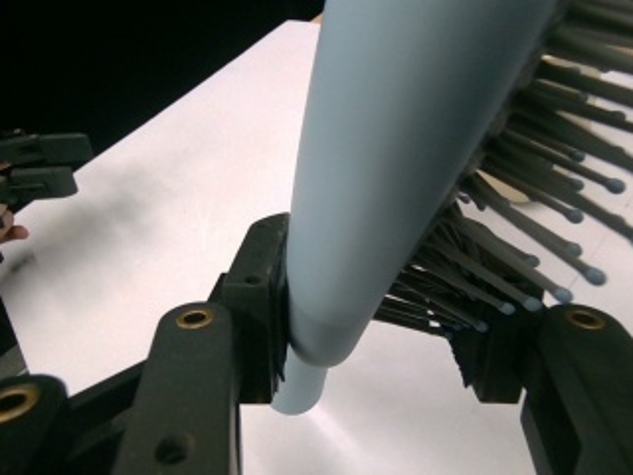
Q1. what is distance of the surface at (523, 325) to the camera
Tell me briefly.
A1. Relative to the camera, the surface at (523, 325) sits at a depth of 0.075 meters.

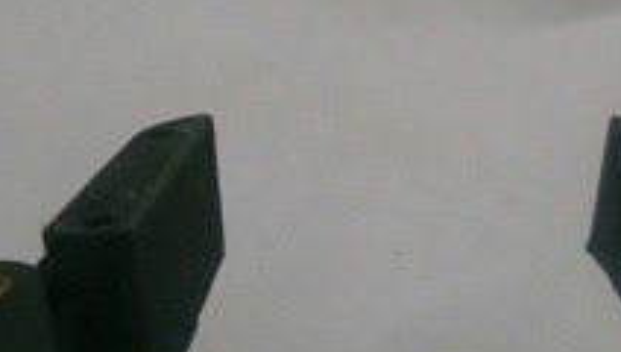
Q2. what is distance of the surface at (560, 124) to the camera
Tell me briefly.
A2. Relative to the camera, the surface at (560, 124) sits at a depth of 0.251 meters.

